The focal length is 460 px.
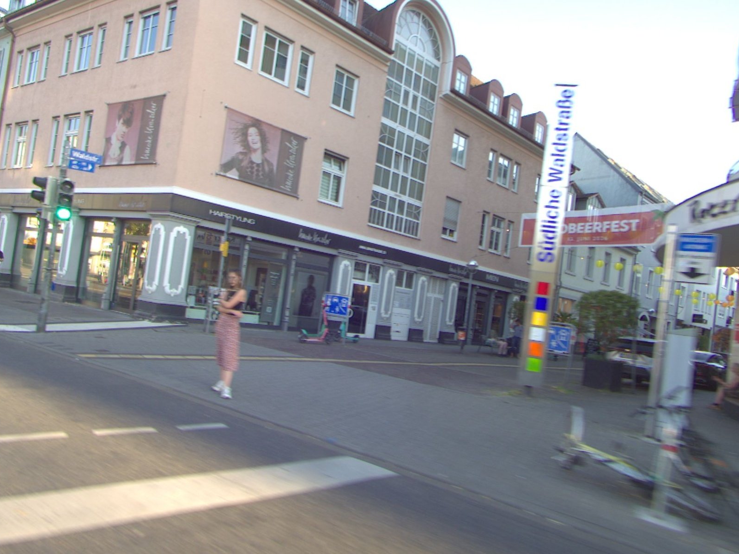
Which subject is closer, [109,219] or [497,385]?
[497,385]

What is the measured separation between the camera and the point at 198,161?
14.0 m

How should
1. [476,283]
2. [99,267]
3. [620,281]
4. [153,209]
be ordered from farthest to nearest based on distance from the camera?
[620,281] > [476,283] > [99,267] > [153,209]

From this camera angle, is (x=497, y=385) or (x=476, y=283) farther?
(x=476, y=283)

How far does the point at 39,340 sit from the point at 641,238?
1898cm

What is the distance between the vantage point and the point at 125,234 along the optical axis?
57.1ft

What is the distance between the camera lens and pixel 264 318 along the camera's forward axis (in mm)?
16010

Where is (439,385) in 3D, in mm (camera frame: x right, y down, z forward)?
(1443, 2145, 9360)

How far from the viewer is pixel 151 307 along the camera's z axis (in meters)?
13.3

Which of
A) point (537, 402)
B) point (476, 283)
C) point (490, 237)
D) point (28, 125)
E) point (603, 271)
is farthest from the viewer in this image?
point (603, 271)

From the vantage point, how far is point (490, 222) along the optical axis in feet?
78.3

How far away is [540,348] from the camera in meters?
9.32

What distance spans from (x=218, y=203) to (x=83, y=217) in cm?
565

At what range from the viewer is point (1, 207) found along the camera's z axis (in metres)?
18.4

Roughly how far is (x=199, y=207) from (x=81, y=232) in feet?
17.9

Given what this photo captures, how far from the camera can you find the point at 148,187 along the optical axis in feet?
46.2

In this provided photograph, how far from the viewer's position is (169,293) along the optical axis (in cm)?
1343

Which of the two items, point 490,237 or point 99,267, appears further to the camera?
point 490,237

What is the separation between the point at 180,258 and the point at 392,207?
9361mm

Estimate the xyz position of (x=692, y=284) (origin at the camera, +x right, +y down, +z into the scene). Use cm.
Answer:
(486, 12, 708)

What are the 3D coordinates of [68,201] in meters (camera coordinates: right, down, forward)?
(-6.16, -1.48, 9.11)

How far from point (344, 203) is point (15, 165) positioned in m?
14.7

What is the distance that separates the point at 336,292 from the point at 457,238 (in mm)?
7637
